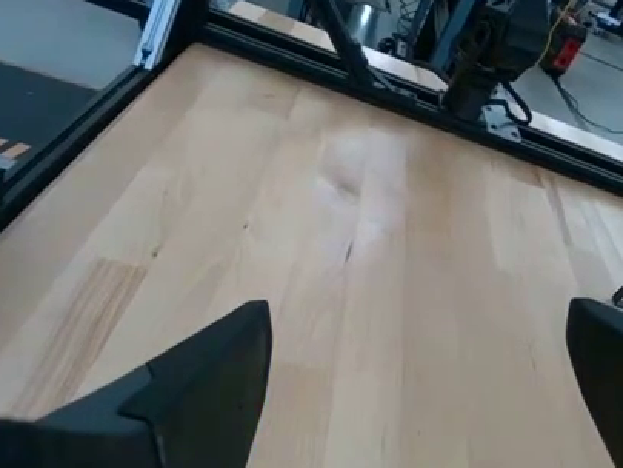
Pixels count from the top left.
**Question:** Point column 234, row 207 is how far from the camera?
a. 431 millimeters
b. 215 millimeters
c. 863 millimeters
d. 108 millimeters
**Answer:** a. 431 millimeters

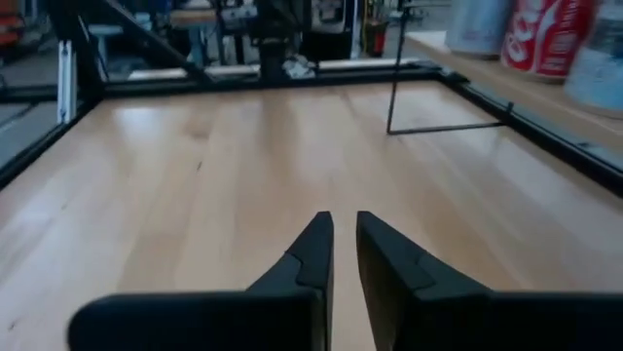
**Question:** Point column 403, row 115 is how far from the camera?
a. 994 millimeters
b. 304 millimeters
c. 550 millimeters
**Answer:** c. 550 millimeters

